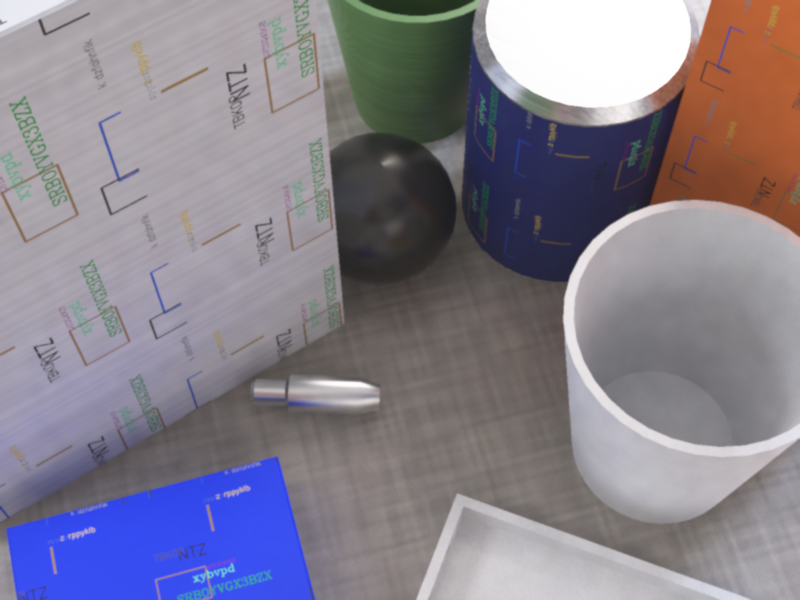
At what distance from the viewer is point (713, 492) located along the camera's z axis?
1.389ft

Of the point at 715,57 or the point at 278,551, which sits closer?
the point at 715,57

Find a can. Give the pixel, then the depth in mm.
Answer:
(568, 122), 418 mm

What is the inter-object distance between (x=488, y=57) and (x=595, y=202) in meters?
0.066

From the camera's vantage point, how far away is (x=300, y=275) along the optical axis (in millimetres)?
454

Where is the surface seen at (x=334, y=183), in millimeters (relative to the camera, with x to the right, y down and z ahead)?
(-23, -41, 473)

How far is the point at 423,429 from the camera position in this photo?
0.484m

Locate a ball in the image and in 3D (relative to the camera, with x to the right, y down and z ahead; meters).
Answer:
(389, 208), at (-0.004, -0.032, 0.467)

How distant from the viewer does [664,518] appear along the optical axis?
1.501 ft

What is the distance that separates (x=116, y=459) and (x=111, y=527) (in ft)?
0.146

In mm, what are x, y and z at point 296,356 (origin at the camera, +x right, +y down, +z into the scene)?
(-39, 21, 498)

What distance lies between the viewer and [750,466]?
0.395 m

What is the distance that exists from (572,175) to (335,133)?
0.444ft

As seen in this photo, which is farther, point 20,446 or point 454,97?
point 454,97

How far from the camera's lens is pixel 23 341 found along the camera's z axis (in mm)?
387

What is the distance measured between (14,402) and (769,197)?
0.249m

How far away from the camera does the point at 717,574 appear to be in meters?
0.458

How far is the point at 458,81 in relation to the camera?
0.506 meters
